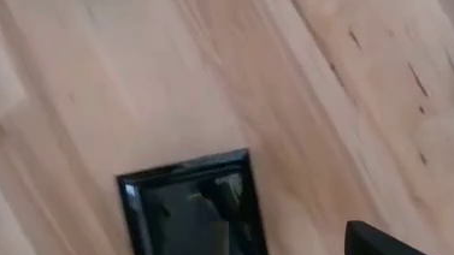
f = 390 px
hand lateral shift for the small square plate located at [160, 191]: left: 55 millimeters
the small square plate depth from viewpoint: 182 millimeters
